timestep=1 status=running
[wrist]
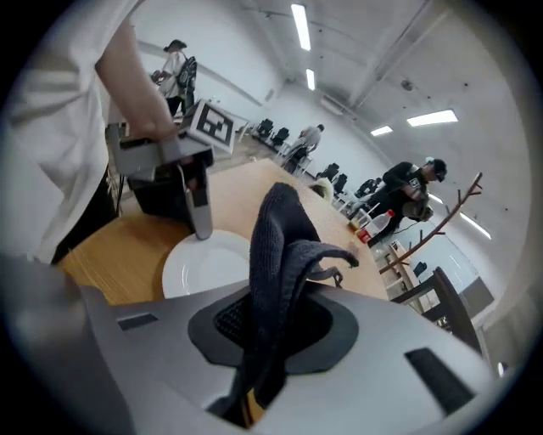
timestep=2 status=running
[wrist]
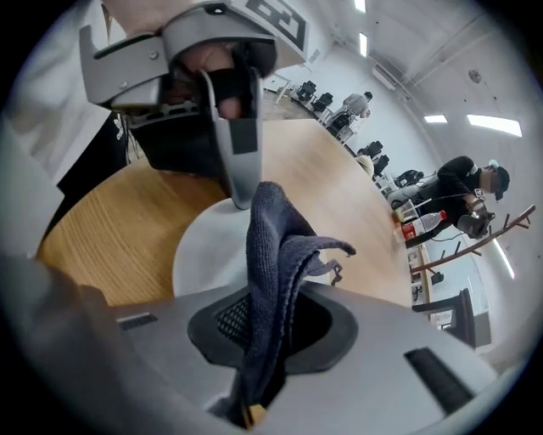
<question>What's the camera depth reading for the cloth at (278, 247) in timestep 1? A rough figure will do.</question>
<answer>Its depth is about 0.08 meters.</answer>
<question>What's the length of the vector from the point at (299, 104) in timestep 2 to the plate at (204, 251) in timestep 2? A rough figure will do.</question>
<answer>My estimate is 5.66 meters.</answer>
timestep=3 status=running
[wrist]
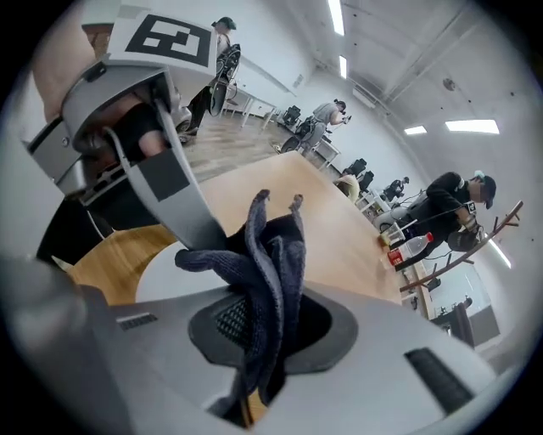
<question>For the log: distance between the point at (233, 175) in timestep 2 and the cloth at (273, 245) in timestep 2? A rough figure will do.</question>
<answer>About 0.06 meters apart.</answer>
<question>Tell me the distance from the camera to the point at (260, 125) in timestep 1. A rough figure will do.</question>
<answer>I'd say 4.37 meters.</answer>
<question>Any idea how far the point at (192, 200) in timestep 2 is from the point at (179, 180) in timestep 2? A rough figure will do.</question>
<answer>I'd say 0.03 meters.</answer>
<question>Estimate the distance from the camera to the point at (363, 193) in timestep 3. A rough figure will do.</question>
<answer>4.19 meters, roughly.</answer>
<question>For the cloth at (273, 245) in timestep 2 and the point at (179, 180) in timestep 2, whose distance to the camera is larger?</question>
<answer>The point at (179, 180) in timestep 2 is farther.</answer>
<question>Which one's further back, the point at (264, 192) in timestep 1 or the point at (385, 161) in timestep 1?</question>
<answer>The point at (385, 161) in timestep 1, I'd say.</answer>
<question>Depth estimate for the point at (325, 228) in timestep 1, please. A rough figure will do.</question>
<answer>Approximately 0.47 meters.</answer>
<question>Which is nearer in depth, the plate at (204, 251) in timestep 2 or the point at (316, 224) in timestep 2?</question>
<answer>I'd say the plate at (204, 251) in timestep 2.</answer>
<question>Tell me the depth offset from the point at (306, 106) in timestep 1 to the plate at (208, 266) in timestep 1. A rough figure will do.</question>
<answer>Something like -3.79 meters.</answer>
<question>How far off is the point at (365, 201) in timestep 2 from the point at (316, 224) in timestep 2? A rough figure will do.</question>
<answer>Around 0.28 meters, point to point.</answer>
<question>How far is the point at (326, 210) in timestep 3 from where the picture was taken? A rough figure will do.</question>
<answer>Close to 0.39 meters.</answer>
